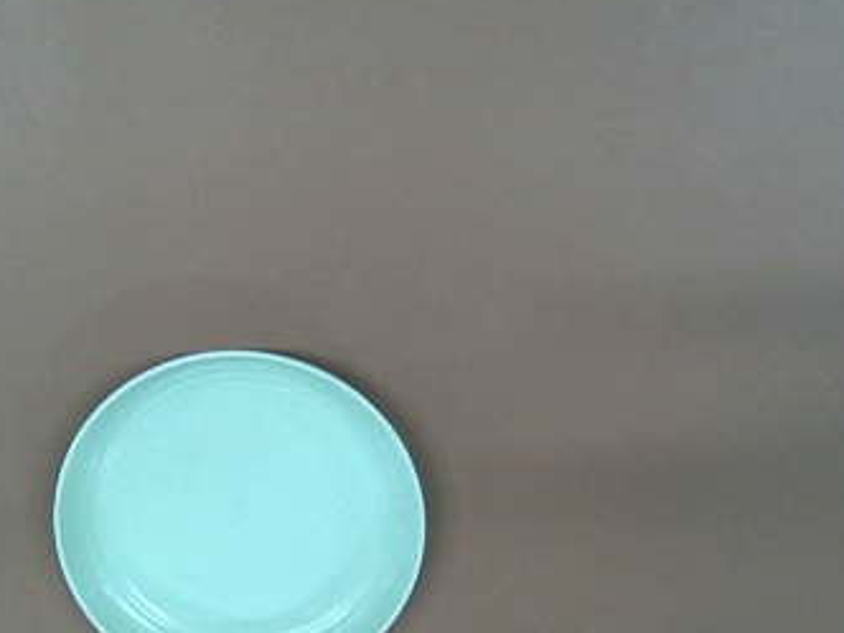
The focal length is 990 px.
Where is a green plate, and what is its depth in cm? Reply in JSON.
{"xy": [242, 522], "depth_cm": 54.9}
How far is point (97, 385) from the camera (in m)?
0.529
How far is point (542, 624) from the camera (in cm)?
57.2
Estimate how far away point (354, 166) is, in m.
0.498
